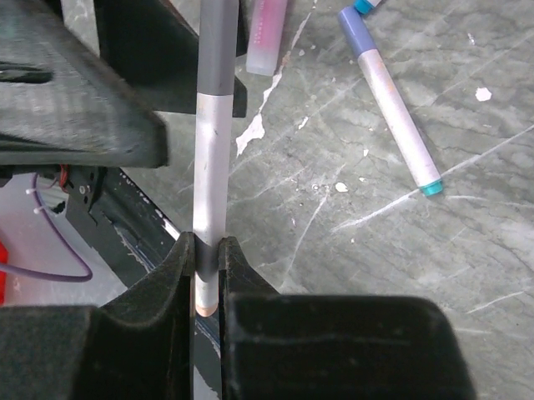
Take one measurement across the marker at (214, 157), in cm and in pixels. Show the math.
Actual size: about 1.2 cm
Endpoints: (195, 157), (229, 158)
Size in the image = sqrt((229 - 195)^2 + (158 - 157)^2) = 34 px
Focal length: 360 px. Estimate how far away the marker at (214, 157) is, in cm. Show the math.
Depth = focal length * actual size / size in the image = 360 * 1.2 / 34 = 12.7 cm
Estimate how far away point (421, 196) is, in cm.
21.9
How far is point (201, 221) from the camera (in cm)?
13.6
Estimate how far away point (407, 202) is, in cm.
22.5
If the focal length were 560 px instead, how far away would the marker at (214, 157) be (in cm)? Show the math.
Depth = focal length * actual size / size in the image = 560 * 1.2 / 34 = 19.8 cm
